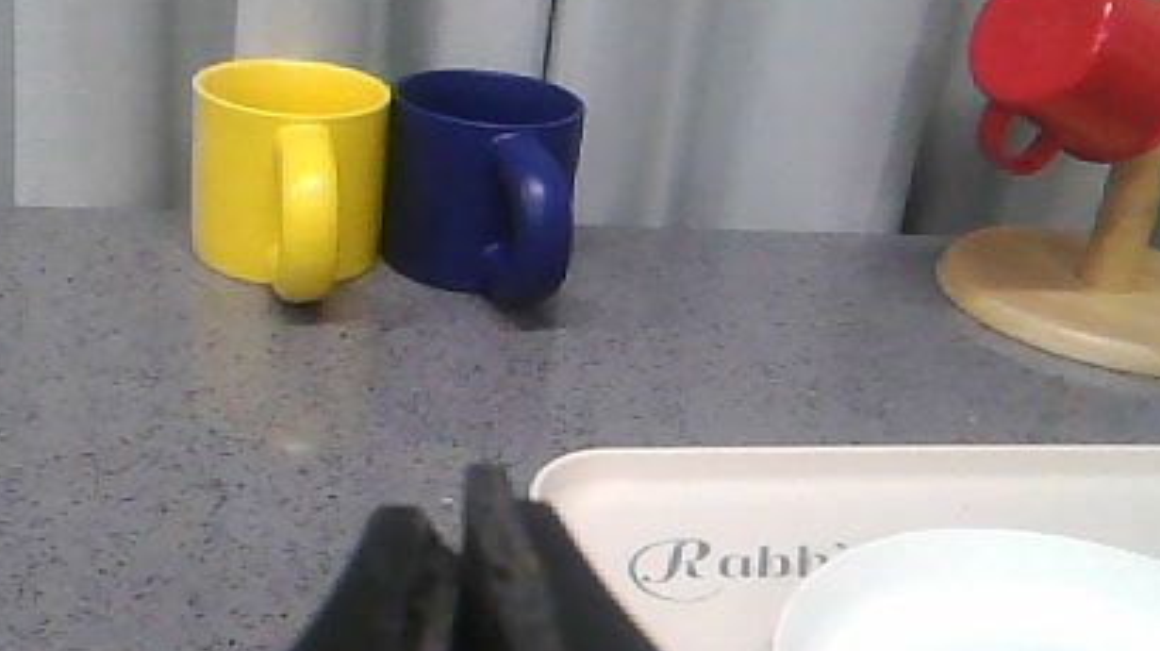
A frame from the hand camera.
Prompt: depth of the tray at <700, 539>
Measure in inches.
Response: The depth is 18.0 in.

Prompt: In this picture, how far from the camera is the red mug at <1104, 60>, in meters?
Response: Estimated at 0.554 m.

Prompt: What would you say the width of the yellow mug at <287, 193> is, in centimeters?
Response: My estimate is 8.3 cm.

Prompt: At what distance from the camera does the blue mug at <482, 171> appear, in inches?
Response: Somewhere near 23.4 in.

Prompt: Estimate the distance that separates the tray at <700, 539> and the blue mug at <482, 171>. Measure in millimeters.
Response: My estimate is 203 mm.

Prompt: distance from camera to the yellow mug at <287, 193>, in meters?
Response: It's about 0.560 m away.

